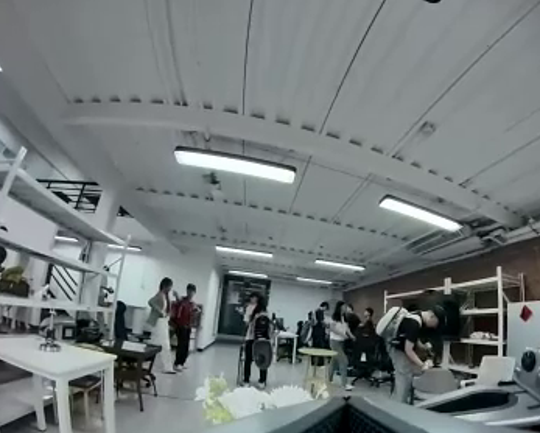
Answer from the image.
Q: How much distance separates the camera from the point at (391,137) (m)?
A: 2.16 metres.
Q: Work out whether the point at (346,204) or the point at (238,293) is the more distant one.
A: The point at (238,293).
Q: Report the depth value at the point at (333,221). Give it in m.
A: 4.19 metres.
